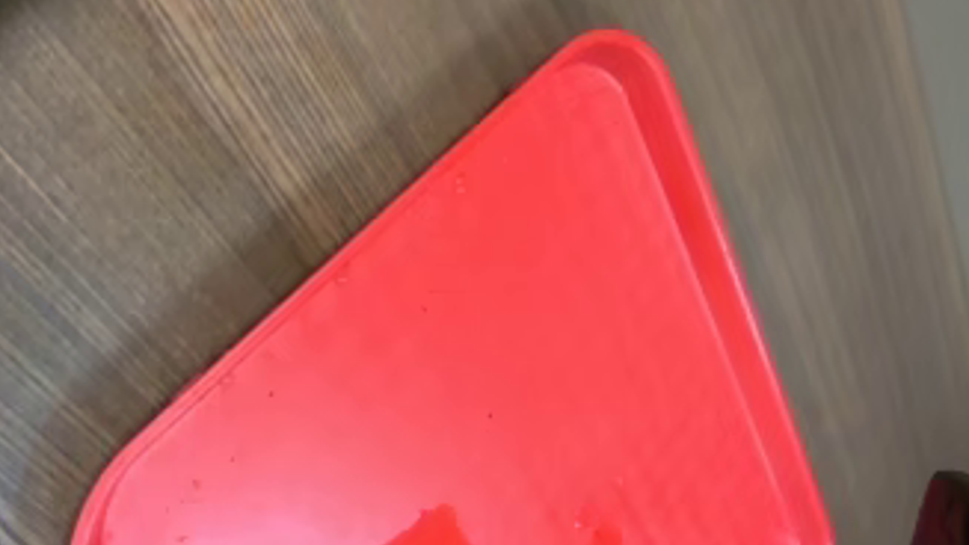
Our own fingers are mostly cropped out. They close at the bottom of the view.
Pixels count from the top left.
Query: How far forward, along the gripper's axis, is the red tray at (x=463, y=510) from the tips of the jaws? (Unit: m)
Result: 0.219 m ahead.
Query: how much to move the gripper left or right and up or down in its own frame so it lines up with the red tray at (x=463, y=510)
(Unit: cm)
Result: It's 1.2 cm right and 21.5 cm down in the gripper's frame.
